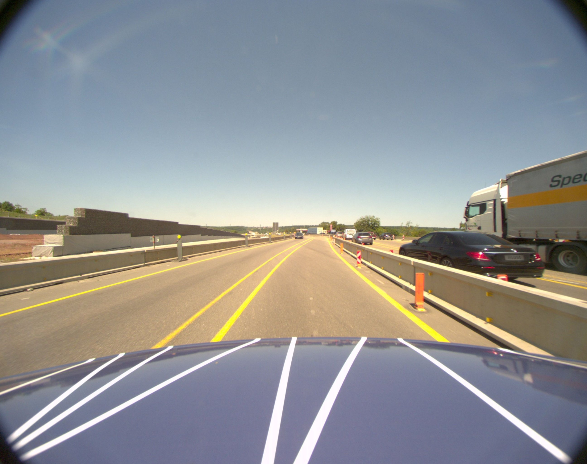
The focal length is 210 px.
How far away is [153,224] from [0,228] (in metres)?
45.4

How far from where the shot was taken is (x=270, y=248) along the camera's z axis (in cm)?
2050

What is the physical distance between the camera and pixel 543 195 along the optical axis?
7723 millimetres

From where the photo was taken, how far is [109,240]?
26.6 meters

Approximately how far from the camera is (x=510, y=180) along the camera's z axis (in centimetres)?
909

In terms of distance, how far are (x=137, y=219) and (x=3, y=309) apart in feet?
113

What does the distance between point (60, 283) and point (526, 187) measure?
1723cm

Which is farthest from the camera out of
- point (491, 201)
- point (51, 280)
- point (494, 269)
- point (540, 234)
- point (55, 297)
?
point (491, 201)

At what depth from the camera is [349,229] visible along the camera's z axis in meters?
35.1

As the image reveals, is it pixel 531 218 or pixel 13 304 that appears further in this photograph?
pixel 531 218

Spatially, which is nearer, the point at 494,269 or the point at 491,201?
the point at 494,269

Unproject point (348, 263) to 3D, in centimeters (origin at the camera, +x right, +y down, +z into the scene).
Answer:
(274, 149, 1047)

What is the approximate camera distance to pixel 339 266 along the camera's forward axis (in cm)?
966

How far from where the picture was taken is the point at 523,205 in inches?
332

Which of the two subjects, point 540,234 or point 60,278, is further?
point 540,234

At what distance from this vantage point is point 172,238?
46.5 metres

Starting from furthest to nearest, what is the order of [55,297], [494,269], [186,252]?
[186,252]
[55,297]
[494,269]

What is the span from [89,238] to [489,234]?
35740 millimetres

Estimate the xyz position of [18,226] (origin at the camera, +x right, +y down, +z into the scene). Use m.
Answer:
(-71.25, -2.04, 53.25)

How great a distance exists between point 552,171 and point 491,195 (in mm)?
2821

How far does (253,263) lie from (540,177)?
12506mm

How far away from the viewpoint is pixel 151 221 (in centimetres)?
3771

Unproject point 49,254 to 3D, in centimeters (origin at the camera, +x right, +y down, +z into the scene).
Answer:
(-2308, 186, 1945)
